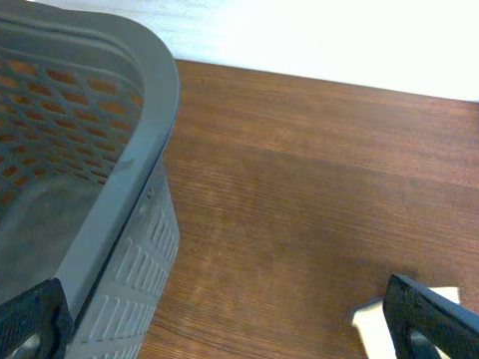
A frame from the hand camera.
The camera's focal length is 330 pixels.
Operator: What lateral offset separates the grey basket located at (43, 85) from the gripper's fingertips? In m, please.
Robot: left 0.151 m
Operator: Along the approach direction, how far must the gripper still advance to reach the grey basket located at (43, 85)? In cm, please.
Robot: about 20.1 cm
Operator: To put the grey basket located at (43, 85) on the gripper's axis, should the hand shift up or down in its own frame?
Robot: up
